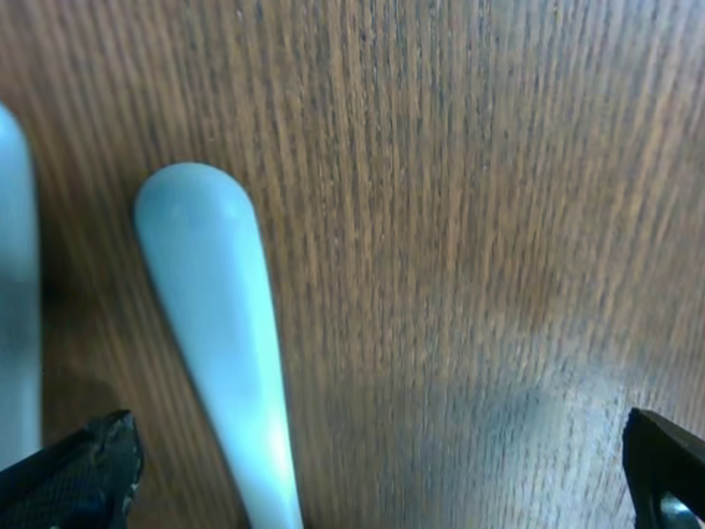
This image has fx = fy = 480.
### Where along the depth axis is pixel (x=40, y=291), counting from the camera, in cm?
Maybe 9.6 cm.

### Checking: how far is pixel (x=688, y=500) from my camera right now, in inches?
The camera is 2.9 in from pixel (x=688, y=500).

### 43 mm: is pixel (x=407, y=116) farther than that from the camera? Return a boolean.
true

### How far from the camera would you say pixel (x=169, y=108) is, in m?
0.086 m, roughly.

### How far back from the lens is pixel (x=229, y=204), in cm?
The camera is 8.7 cm from pixel (x=229, y=204).

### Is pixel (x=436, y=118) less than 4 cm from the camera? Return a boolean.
false

